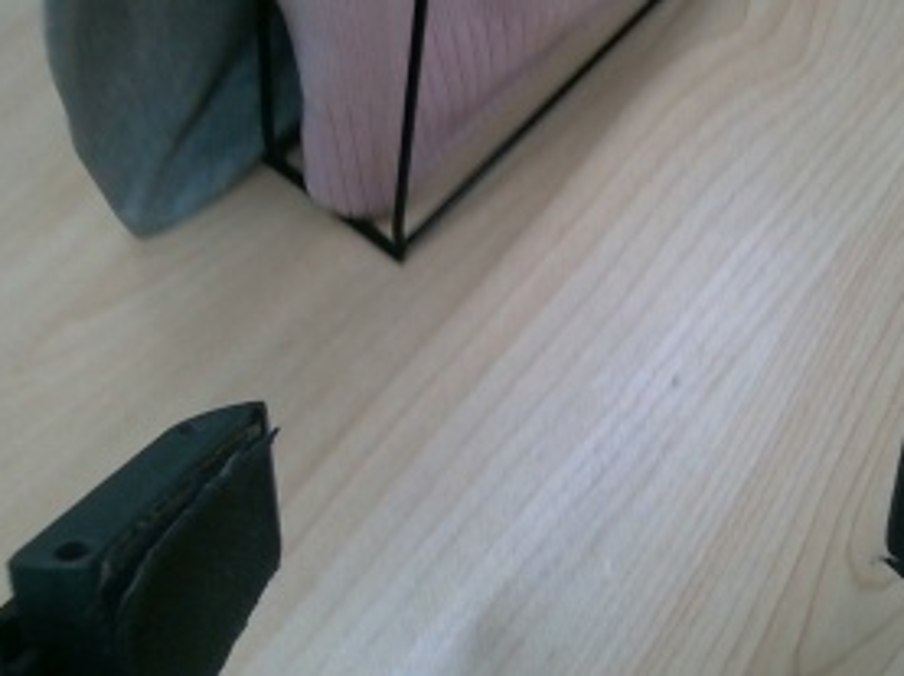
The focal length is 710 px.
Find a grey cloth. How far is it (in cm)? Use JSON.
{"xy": [151, 57], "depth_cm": 19.8}
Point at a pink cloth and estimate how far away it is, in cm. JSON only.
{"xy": [487, 37], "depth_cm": 20.1}
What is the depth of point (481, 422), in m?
0.200
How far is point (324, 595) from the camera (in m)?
0.186
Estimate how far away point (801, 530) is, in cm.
17.9
